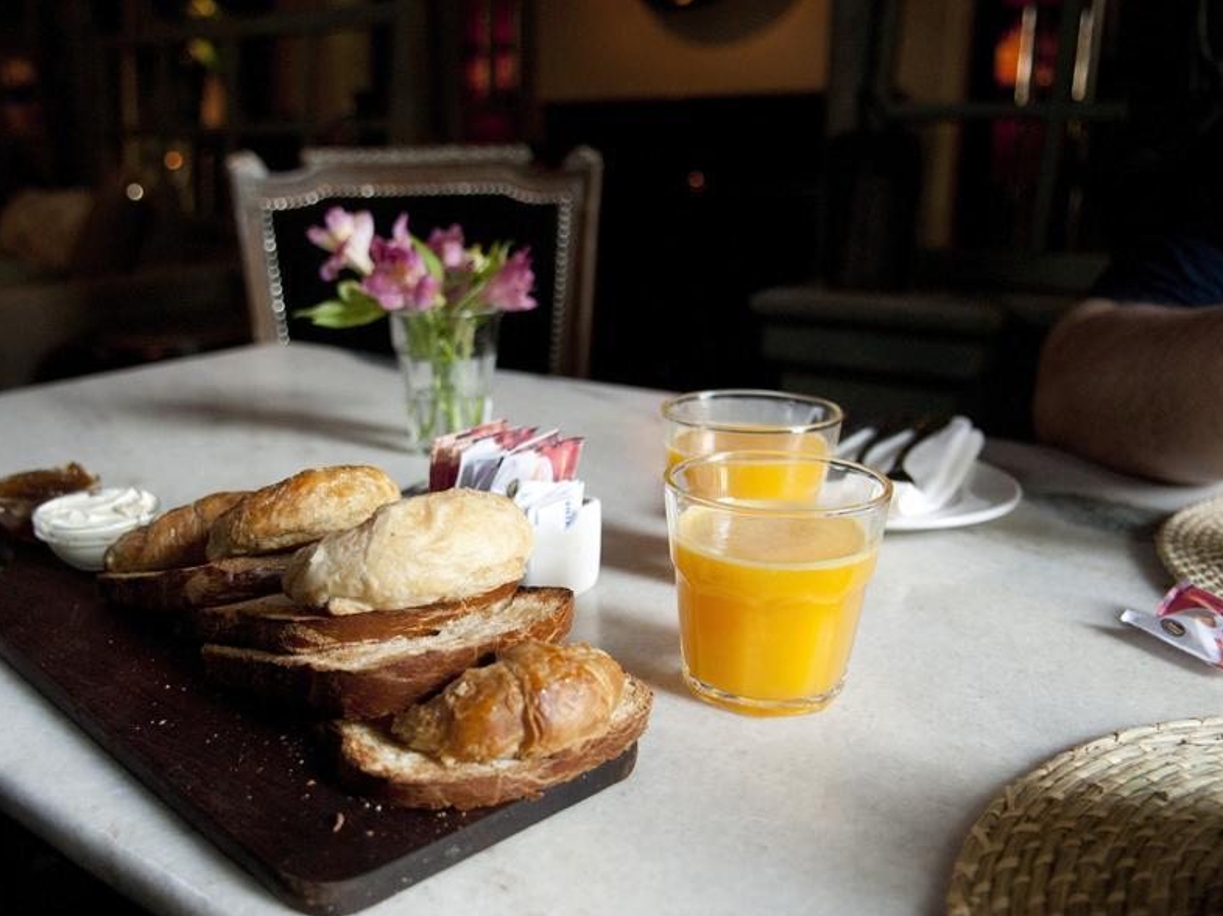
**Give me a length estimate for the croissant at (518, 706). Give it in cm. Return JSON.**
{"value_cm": 8.0}

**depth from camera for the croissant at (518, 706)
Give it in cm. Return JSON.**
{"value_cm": 48.8}

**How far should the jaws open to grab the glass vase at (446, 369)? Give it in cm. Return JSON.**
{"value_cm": 5.7}

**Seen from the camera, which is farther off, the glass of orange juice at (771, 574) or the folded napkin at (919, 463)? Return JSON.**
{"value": "folded napkin"}

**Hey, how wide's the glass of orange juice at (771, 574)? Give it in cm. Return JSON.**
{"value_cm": 7.4}

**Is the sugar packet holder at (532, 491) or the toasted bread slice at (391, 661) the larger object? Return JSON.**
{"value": "toasted bread slice"}

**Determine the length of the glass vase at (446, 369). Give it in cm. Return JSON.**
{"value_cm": 8.3}

